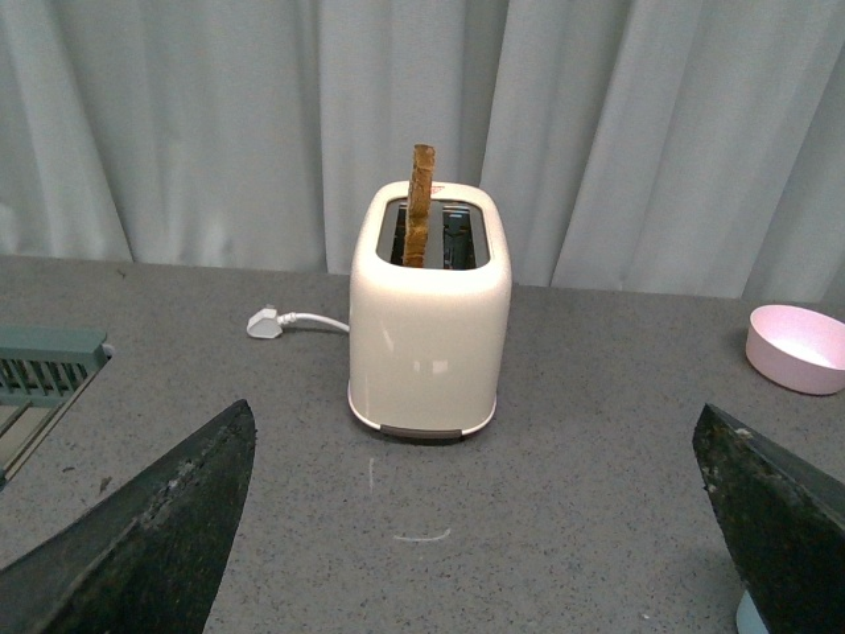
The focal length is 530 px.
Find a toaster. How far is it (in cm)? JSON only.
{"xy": [431, 317], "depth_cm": 38.9}
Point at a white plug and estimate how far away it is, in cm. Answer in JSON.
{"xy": [267, 322], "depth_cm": 57.5}
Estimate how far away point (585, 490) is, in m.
0.430
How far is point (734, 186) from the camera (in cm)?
61.8
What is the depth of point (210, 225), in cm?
69.4
